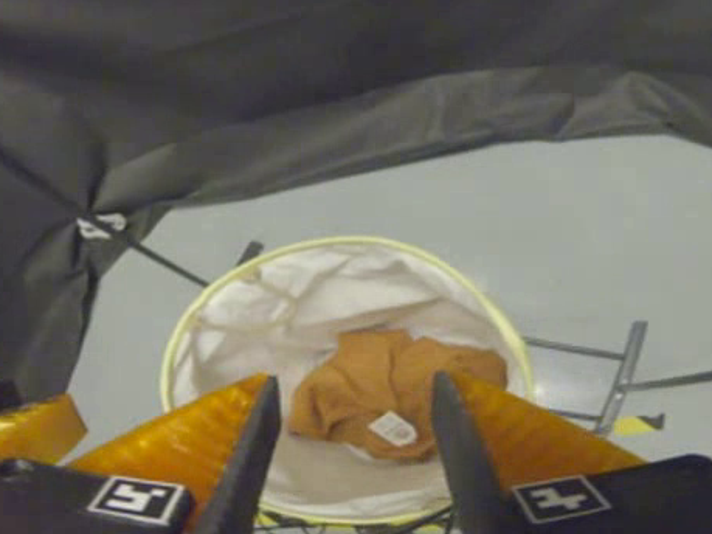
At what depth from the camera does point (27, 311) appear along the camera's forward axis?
3.348 ft

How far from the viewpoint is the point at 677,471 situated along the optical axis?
8.2cm

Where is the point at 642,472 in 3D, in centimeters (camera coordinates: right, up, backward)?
(5.9, -4.8, -8.4)

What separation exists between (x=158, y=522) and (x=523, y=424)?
0.308 ft

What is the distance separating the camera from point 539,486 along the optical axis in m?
0.086

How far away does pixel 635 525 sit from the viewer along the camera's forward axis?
0.069m

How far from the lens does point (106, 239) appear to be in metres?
1.027

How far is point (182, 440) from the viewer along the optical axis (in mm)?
119

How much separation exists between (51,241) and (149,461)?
1.063m

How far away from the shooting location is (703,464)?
8.2 cm

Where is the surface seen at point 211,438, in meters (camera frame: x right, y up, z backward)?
(-0.037, -0.051, -0.122)

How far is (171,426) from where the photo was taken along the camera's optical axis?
0.125 meters

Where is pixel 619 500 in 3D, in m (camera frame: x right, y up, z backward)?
(0.050, -0.050, -0.077)

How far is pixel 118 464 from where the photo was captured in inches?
4.04
